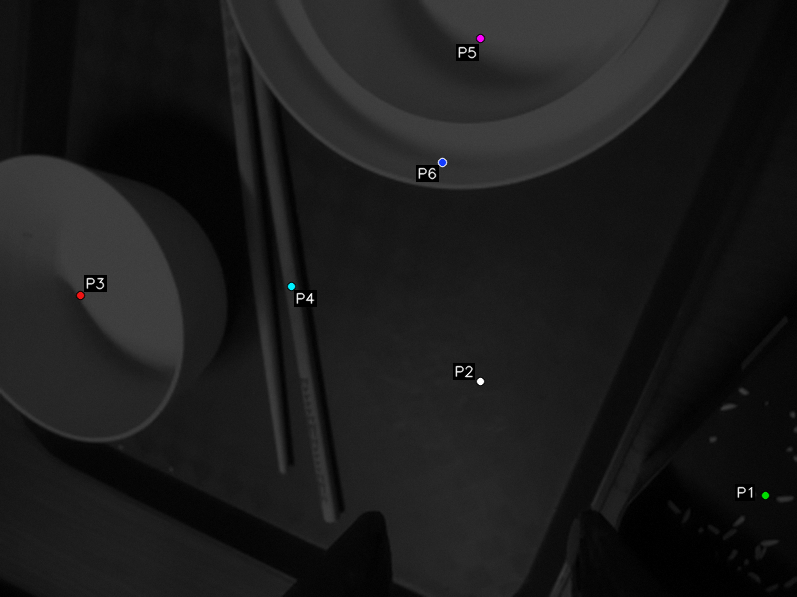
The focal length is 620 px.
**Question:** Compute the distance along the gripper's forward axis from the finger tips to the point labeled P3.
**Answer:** roughly 21.3 centimeters

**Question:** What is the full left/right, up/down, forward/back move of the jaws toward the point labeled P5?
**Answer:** right 0.1 centimeters / up 7.8 centimeters / forward 17.6 centimeters

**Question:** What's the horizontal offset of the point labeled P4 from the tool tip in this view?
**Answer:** left 8.0 centimeters

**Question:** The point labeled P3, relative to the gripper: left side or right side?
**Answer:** left

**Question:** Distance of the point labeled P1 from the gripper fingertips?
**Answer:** roughly 19.1 centimeters

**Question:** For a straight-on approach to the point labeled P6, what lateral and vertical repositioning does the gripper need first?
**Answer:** left 1.3 centimeters / up 3.6 centimeters

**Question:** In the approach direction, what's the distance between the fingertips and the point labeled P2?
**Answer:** roughly 16.0 centimeters

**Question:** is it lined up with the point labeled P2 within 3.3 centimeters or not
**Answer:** no

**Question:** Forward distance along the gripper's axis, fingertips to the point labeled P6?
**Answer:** roughly 16.5 centimeters

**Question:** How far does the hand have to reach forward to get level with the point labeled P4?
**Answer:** roughly 18.1 centimeters

